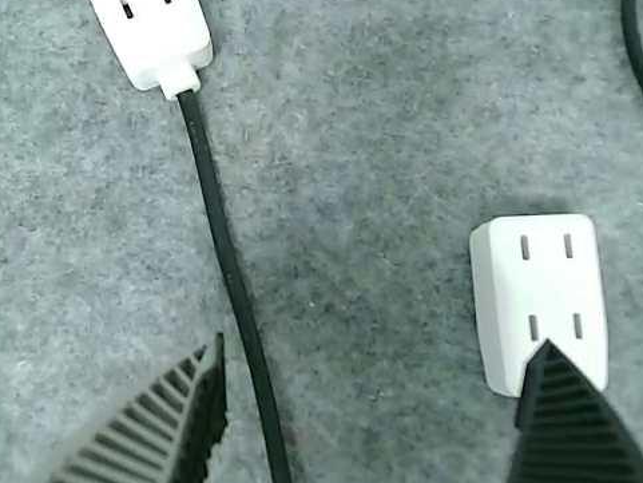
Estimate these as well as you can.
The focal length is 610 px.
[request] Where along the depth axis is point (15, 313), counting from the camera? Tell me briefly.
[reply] About 0.172 m.
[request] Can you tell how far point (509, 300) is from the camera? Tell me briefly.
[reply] 0.168 m, roughly.
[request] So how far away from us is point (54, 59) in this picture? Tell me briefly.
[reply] Looks like 0.179 m.
